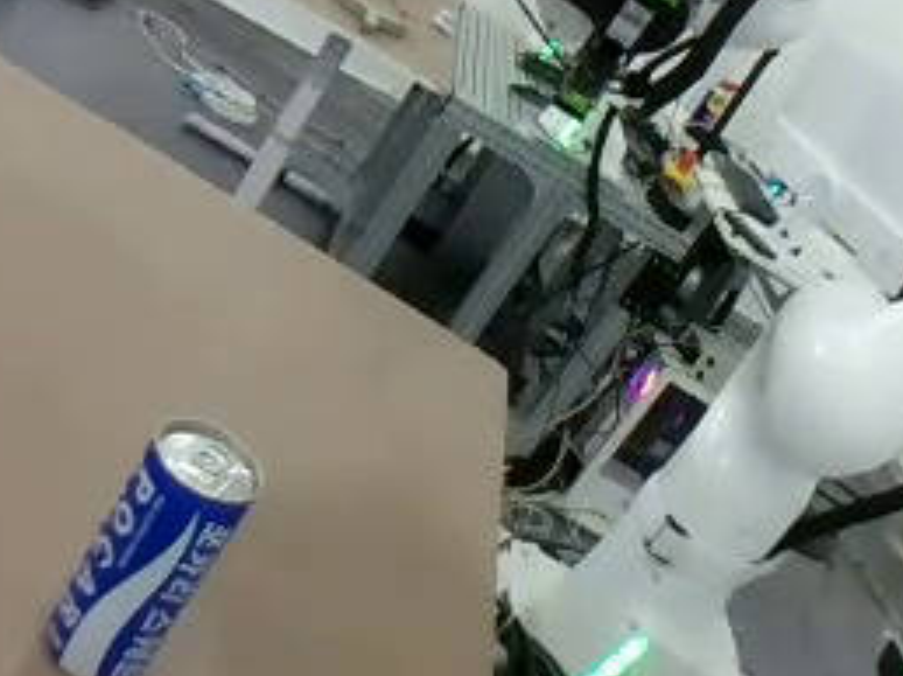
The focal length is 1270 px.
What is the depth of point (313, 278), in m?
1.054
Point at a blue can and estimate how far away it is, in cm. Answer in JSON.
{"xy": [190, 488], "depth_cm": 51.6}
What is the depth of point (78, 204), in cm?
92.0
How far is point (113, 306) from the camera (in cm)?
84.3
